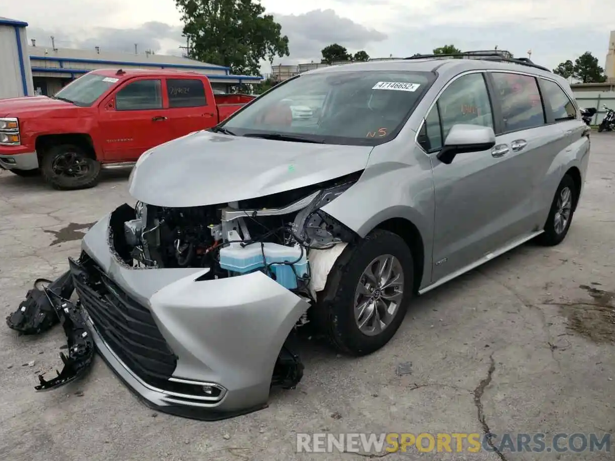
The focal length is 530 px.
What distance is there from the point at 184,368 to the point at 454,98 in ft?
8.48

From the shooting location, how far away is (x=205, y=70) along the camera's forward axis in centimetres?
2868

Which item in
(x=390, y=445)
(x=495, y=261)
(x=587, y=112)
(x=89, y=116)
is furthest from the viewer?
(x=89, y=116)

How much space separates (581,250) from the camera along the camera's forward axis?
5.44 m

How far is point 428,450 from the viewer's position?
98.6 inches

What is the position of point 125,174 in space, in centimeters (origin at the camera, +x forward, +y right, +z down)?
(994, -341, -105)

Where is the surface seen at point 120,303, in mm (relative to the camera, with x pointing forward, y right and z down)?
(2787, -983, 384)

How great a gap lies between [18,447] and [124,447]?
0.49 metres

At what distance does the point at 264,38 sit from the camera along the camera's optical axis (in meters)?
48.0

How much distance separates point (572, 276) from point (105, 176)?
8018 millimetres

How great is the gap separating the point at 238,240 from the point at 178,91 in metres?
7.12

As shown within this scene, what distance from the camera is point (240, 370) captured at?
2547 mm

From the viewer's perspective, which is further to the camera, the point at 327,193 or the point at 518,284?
the point at 518,284

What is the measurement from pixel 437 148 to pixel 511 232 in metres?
1.36

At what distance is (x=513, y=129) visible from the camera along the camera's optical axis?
4320 millimetres

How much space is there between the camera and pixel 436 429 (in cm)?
264

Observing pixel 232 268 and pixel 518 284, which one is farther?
pixel 518 284

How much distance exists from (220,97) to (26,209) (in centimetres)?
531

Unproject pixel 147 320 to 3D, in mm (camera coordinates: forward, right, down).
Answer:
(2582, -777, 436)

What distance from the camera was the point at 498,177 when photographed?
4051 mm

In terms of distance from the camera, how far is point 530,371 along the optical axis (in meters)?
3.18

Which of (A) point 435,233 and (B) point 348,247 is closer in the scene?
(B) point 348,247

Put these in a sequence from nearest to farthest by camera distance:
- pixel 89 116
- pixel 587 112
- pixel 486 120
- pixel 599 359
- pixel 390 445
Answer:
pixel 390 445 < pixel 599 359 < pixel 486 120 < pixel 587 112 < pixel 89 116
